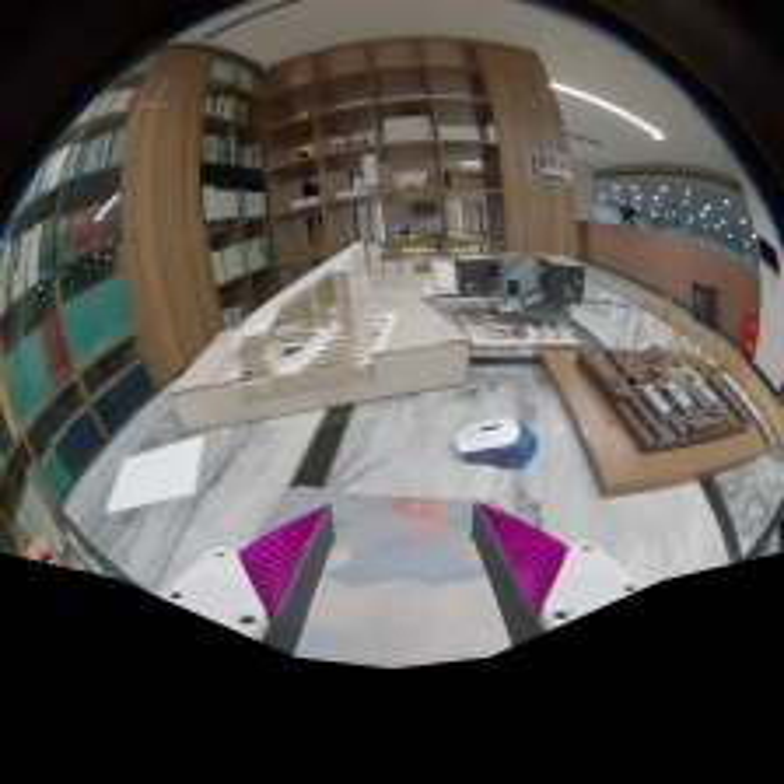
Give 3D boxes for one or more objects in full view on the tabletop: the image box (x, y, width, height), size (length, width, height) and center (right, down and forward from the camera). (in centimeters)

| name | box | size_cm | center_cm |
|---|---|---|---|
| blue and white mouse | [455, 420, 84, 49] | [10.7, 4.9, 3.2] | [13.7, 6.7, 37.3] |

